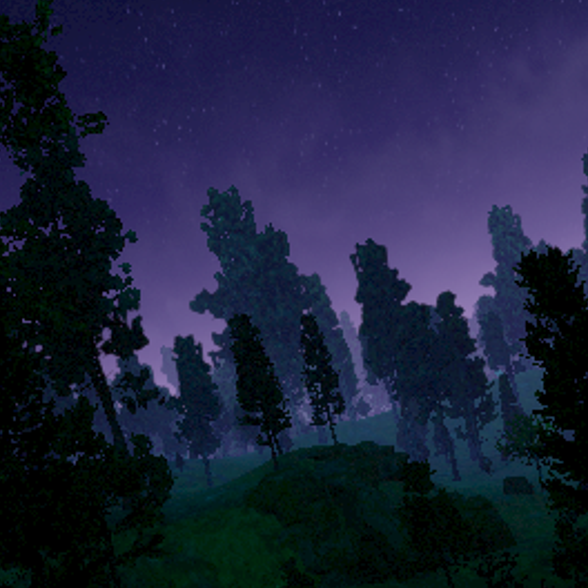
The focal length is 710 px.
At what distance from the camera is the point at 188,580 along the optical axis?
5752 centimetres

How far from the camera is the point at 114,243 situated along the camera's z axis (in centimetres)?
7992

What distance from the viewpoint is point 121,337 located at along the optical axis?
7747 cm

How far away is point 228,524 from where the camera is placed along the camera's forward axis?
62.5m

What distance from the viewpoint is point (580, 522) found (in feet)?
221

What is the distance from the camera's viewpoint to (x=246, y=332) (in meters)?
74.2

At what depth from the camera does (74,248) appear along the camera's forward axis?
8146 centimetres

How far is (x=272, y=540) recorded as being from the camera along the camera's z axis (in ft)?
198
